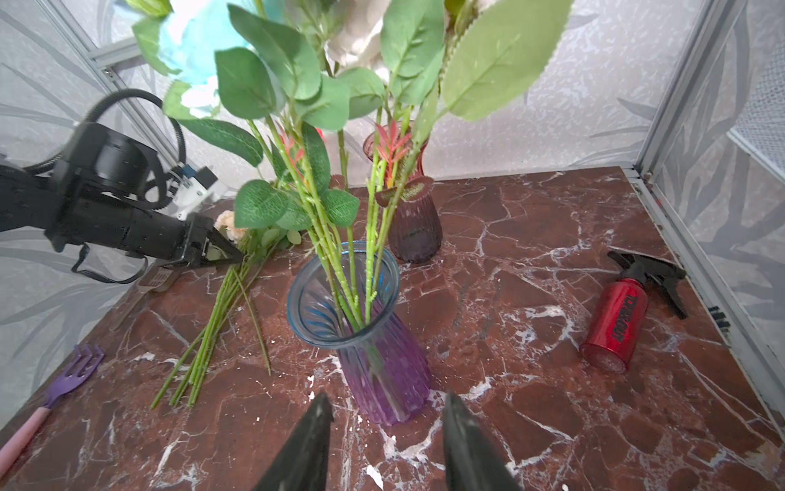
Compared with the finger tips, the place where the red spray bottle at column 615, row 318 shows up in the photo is higher.
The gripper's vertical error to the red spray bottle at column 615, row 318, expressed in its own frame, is 134 mm down.
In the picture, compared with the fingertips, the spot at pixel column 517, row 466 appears lower.
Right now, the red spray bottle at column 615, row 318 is 372 mm from the gripper tips.
